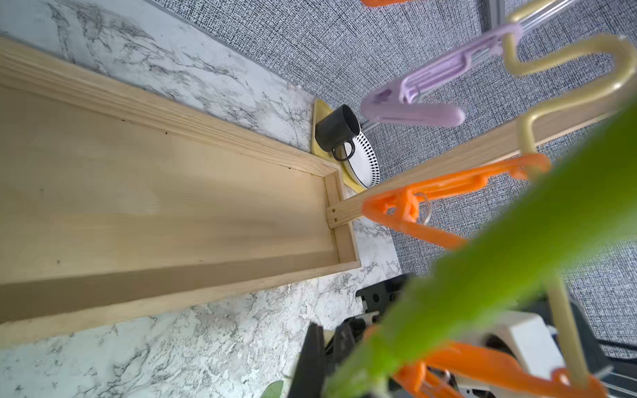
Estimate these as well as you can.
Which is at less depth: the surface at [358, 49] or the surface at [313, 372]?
The surface at [313, 372] is closer to the camera.
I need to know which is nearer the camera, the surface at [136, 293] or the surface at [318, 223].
The surface at [136, 293] is closest.
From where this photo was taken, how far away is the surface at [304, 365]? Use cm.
It's about 7.0 cm away.
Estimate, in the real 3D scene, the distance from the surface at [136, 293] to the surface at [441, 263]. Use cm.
31.3 cm or so.
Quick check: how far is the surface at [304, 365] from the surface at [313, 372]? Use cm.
It's about 0.4 cm.
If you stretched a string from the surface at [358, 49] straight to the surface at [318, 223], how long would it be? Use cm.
44.6 cm
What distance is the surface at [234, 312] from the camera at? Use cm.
About 32.9 cm.
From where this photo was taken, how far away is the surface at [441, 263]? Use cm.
Roughly 5.2 cm from the viewpoint.
